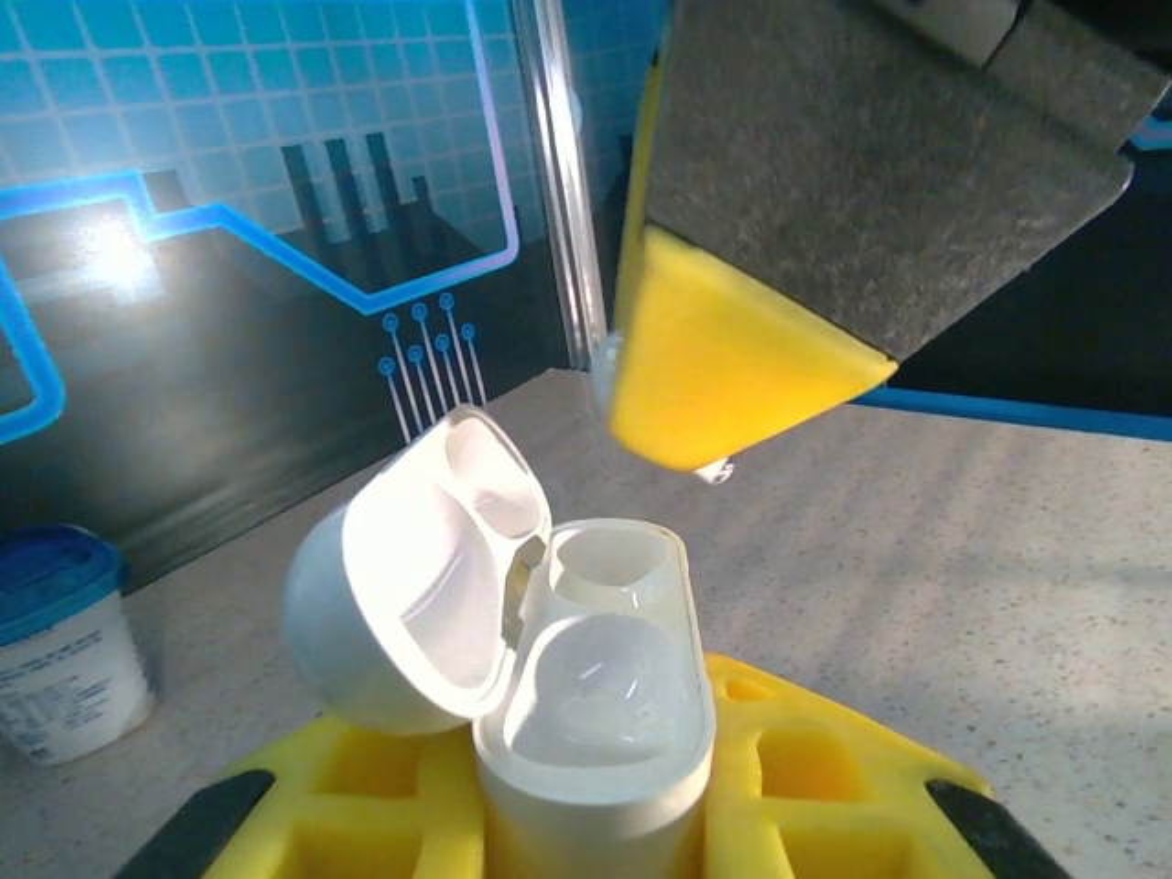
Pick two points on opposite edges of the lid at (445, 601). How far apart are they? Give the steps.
Actual size ~ 2.1 cm
Opposite edges: (354, 499), (510, 674)
Size in pixels = sqrt((510 - 354)**2 + (674 - 499)**2) = 234 px
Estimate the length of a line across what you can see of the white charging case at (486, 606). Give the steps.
Actual size ~ 3.8 cm
Opposite edges: (364, 487), (695, 811)
Size in pixels = sqrt((695 - 364)**2 + (811 - 487)**2) = 463 px
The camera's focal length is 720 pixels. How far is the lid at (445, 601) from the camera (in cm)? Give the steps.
Depth = focal length * actual size / size in pixels = 720 * 2.1 / 234 = 6.5 cm
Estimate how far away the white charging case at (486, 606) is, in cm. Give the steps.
Depth = focal length * actual size / size in pixels = 720 * 3.8 / 463 = 5.9 cm
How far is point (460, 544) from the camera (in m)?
0.072
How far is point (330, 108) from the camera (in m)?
0.625
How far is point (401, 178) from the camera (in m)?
0.690
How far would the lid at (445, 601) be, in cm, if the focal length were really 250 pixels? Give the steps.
Depth = focal length * actual size / size in pixels = 250 * 2.1 / 234 = 2.2 cm
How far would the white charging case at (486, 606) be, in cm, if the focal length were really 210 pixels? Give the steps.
Depth = focal length * actual size / size in pixels = 210 * 3.8 / 463 = 1.7 cm
